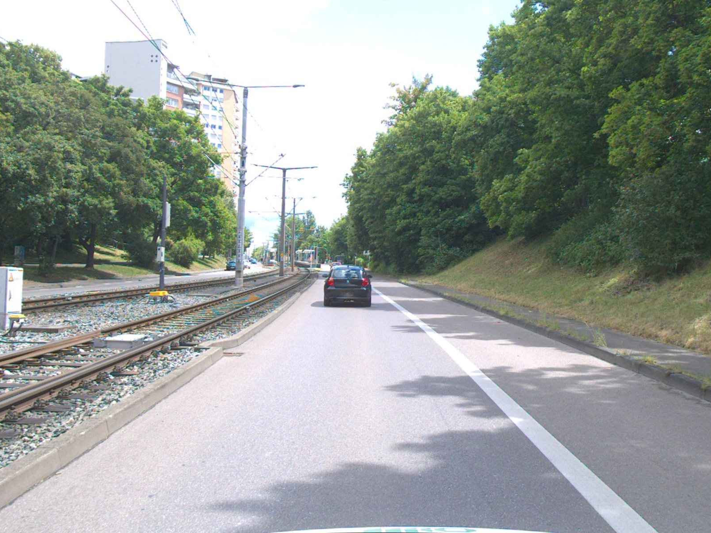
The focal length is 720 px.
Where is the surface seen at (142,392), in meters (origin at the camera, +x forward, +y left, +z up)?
(7.71, 2.25, -1.28)

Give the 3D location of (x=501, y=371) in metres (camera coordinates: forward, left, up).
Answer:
(10.39, -2.13, -1.46)

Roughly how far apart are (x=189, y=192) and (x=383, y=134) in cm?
1987

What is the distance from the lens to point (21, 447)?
5850 millimetres

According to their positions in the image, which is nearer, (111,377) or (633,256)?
(111,377)

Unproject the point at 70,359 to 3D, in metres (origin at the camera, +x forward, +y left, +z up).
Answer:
(11.22, 4.37, -1.37)

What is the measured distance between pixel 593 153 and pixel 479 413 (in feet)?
79.7

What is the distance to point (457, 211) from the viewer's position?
59.5 metres

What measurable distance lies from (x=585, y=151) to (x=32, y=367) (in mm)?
24189

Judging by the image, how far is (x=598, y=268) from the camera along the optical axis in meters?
24.8

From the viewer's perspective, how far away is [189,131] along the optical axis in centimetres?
6891

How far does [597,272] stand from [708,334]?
39.1 feet

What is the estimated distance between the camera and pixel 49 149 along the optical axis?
108ft

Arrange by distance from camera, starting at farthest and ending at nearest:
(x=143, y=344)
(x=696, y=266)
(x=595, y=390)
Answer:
(x=696, y=266) > (x=143, y=344) > (x=595, y=390)

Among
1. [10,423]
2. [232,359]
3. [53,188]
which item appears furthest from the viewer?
[53,188]

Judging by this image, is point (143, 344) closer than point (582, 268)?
Yes

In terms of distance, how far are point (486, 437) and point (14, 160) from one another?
30508 millimetres

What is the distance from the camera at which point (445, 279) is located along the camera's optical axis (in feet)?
159

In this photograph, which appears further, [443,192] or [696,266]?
[443,192]

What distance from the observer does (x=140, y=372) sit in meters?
10.2

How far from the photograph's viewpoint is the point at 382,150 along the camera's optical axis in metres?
69.1

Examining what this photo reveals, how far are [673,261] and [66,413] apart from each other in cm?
1589

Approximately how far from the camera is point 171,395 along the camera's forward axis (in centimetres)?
831
